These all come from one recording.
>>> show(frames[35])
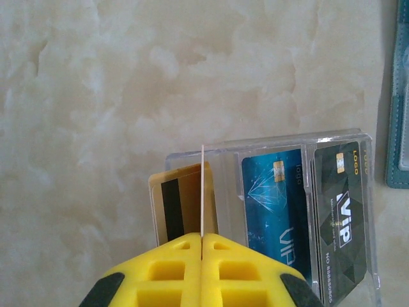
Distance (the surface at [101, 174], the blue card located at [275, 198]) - 13.4 cm.
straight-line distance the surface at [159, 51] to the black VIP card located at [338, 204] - 15.4 cm.
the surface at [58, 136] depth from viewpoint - 20.0 cm.
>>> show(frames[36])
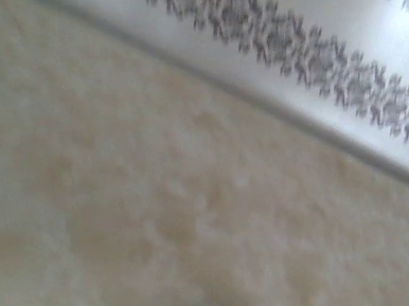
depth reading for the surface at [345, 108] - 54.6 cm.
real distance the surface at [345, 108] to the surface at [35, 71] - 37.3 cm.
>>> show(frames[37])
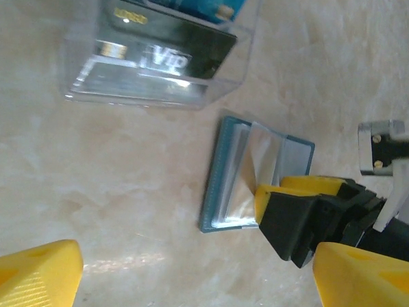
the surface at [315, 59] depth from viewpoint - 32.1 cm.
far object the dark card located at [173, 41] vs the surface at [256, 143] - The surface at [256, 143].
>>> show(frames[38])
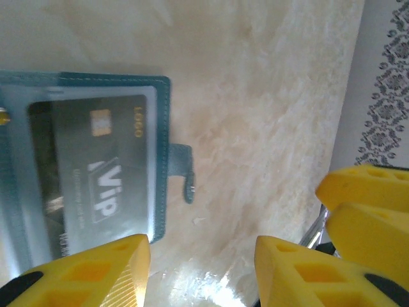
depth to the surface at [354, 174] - 13.0 cm.
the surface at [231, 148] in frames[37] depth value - 23.6 cm.
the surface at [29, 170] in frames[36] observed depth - 32.4 cm.
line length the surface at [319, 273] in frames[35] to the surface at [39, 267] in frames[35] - 21.9 cm.
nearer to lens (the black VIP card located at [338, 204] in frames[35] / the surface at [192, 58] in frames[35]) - The black VIP card located at [338, 204] in frames[35].
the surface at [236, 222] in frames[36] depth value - 39.3 cm.
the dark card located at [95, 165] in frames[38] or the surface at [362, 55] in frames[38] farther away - The surface at [362, 55] in frames[38].
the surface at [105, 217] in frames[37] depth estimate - 18.1 cm.
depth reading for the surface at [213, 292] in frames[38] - 25.9 cm.
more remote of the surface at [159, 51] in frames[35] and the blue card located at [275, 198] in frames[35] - The surface at [159, 51] in frames[35].
